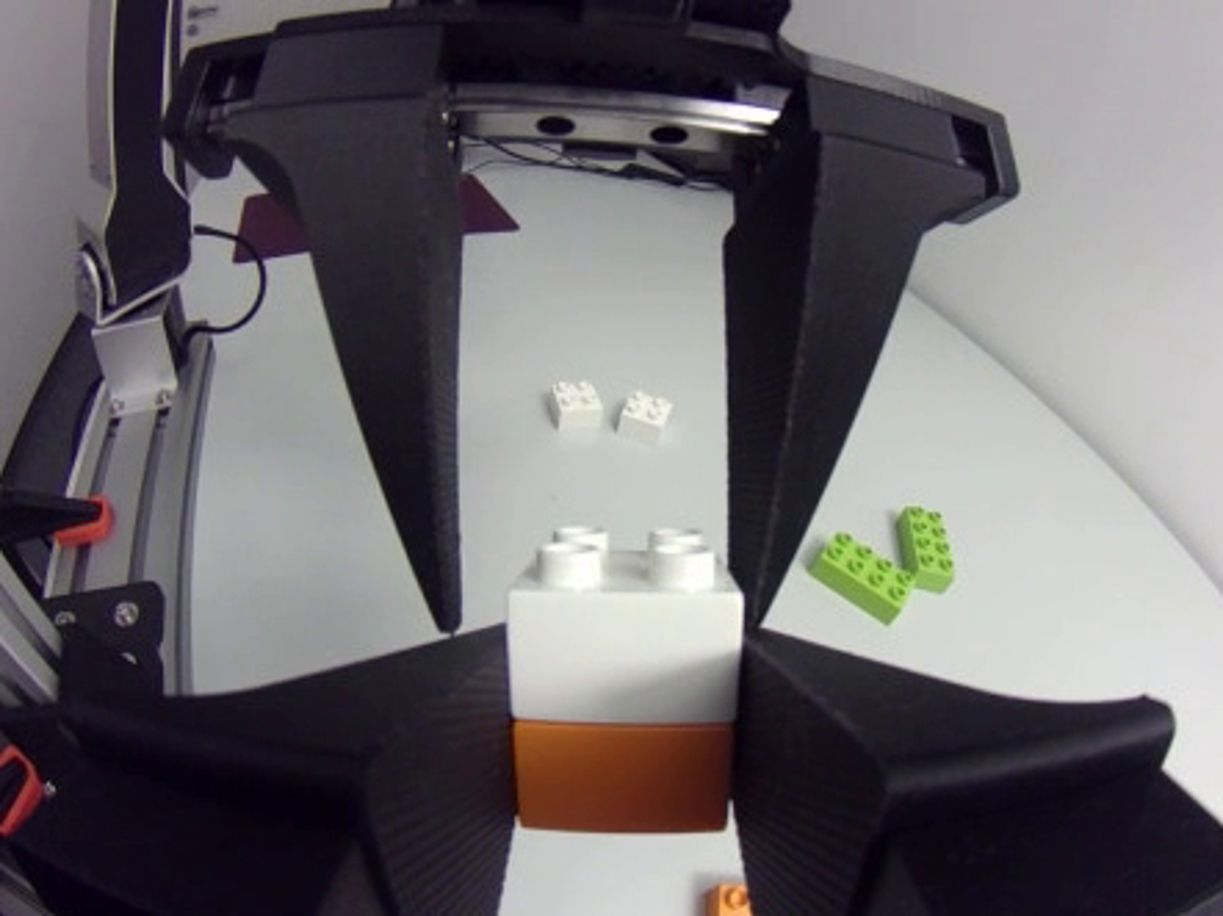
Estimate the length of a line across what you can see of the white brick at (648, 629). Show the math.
Physical span ≈ 3.1 cm
Endpoints: (507, 629), (740, 629)
Span in pixels = 740 - 507 = 233 px
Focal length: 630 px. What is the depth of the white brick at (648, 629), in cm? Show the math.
Distance from the camera = focal length * physical span / span in pixels = 630 * 3.1 / 233 = 8.4 cm
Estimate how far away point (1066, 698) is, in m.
0.34
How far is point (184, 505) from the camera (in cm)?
30.3
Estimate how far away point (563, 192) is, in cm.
86.7
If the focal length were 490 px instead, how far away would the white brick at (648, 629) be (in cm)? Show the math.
Distance from the camera = focal length * physical span / span in pixels = 490 * 3.1 / 233 = 6.5 cm
